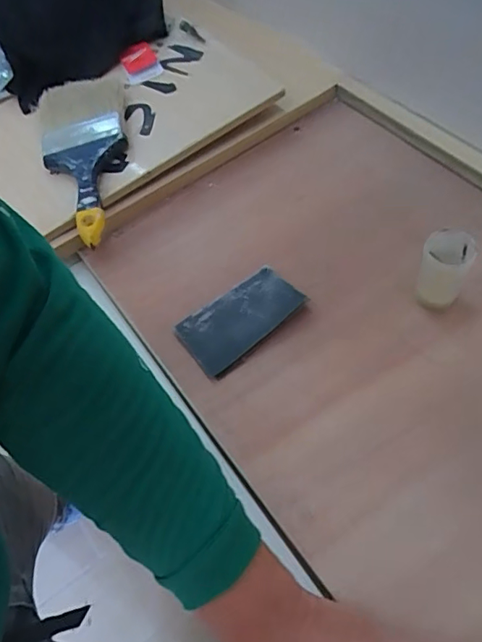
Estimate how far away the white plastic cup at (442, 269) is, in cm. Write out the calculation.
Endpoints: (453, 229), (438, 308)
True size ≈ 7.0 cm
Apparent size = √((453 - 438)² + (308 - 229)²) = 80 px
Focal length ≈ 500 px
Depth = focal length × true size / apparent size = 500 × 7.0 / 80 = 43.8 cm
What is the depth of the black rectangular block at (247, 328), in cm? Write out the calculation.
Endpoints: (192, 358), (287, 282)
True size ≈ 11.2 cm
Apparent size = √((287 - 192)² + (358 - 282)²) = 122 px
Depth = focal length × true size / apparent size = 500 × 11.2 / 122 = 45.9 cm
